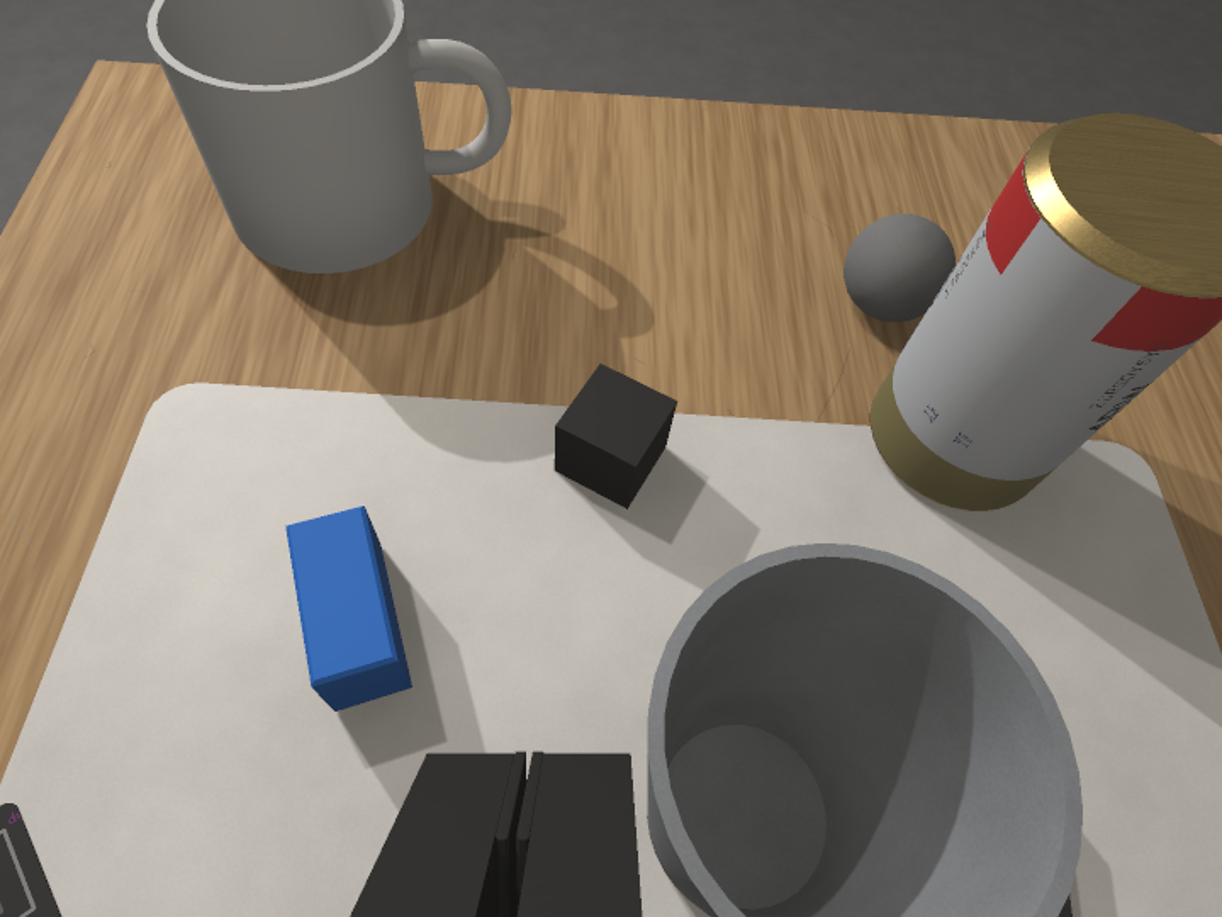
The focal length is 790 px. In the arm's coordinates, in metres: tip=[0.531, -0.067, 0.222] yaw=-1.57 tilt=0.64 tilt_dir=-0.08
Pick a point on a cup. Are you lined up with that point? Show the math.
Cup: pixel (857, 748)
Where the gripper would land if lowered vertically: (536, 869)
Offset right in the picture ~ 0.084 m
Offset up in the picture ~ 0.027 m
Picture right, in the arm's axes = (cos(yaw), sin(yaw)) = (cos(-1.57), sin(-1.57)) = (0.001, -1.000)
Picture up, in the arm's axes = (-sin(yaw), cos(yaw)) = (1.000, 0.001)
Move = offset right * picture right + offset up * picture up = 0.084 * (0.001, -1.000) + 0.027 * (1.000, 0.001) = (0.027, -0.084) m
New position = tip + move = (0.531, -0.067) + (0.027, -0.084) = (0.558, -0.151) m
Distance to move = sqrt(0.027**2 + (-0.084)**2) = 0.088 m
Lined up (within 0.02 m)? 0.088 >= 0.02, so no
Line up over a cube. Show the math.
Cube: pixel (613, 435)
Where the gripper would land if lowered vertically: (536, 869)
Offset right in the picture ~ 0.019 m
Offset up in the picture ~ 0.125 m
Picture right, in the arm's axes = (cos(yaw), sin(yaw)) = (cos(-1.57), sin(-1.57)) = (0.001, -1.000)
Picture up, in the arm's axes = (-sin(yaw), cos(yaw)) = (1.000, 0.001)
Move = offset right * picture right + offset up * picture up = 0.019 * (0.001, -1.000) + 0.125 * (1.000, 0.001) = (0.125, -0.019) m
New position = tip + move = (0.531, -0.067) + (0.125, -0.019) = (0.656, -0.086) m
Distance to move = sqrt(0.125**2 + (-0.019)**2) = 0.126 m
Lined up to begin with (within 0.02 m)? 0.126 >= 0.02, so no
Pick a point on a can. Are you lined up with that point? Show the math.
Can: pixel (1058, 309)
Where the gripper would land if lowered vertically: (536, 869)
Offset right in the picture ~ 0.130 m
Offset up in the picture ~ 0.125 m
Picture right, in the arm's axes = (cos(yaw), sin(yaw)) = (cos(-1.57), sin(-1.57)) = (0.001, -1.000)
Picture up, in the arm's axes = (-sin(yaw), cos(yaw)) = (1.000, 0.001)
Move = offset right * picture right + offset up * picture up = 0.130 * (0.001, -1.000) + 0.125 * (1.000, 0.001) = (0.125, -0.130) m
New position = tip + move = (0.531, -0.067) + (0.125, -0.130) = (0.656, -0.197) m
Distance to move = sqrt(0.125**2 + (-0.130)**2) = 0.180 m
Lined up (within 0.02 m)? 0.180 >= 0.02, so no
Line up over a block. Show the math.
Block: pixel (347, 610)
Where the gripper would land if lowered vertically: (536, 869)
Offset right in the picture ~ -0.056 m
Offset up in the picture ~ 0.063 m
Picture right, in the arm's axes = (cos(yaw), sin(yaw)) = (cos(-1.57), sin(-1.57)) = (0.001, -1.000)
Picture up, in the arm's axes = (-sin(yaw), cos(yaw)) = (1.000, 0.001)
Move = offset right * picture right + offset up * picture up = -0.056 * (0.001, -1.000) + 0.063 * (1.000, 0.001) = (0.063, 0.056) m
New position = tip + move = (0.531, -0.067) + (0.063, 0.056) = (0.594, -0.011) m
Distance to move = sqrt(0.063**2 + 0.056**2) = 0.084 m
Lined up to begin with (within 0.02 m)? 0.084 >= 0.02, so no
